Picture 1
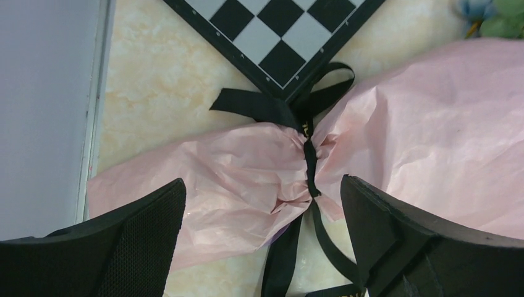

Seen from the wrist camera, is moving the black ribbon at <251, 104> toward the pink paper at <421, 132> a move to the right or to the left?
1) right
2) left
1
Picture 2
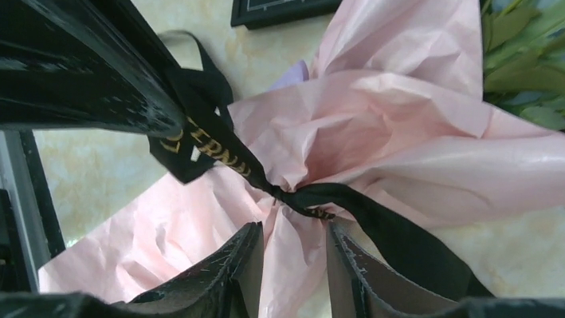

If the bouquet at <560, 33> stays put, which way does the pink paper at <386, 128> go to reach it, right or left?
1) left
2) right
2
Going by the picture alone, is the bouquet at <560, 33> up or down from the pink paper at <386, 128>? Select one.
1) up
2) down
1
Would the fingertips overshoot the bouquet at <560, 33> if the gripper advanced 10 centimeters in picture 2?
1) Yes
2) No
1
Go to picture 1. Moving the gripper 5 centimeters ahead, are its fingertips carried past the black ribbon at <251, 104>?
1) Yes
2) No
2
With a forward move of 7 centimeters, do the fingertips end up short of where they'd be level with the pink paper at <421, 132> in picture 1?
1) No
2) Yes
1
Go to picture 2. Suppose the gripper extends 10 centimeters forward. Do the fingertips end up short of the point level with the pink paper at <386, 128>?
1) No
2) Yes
1
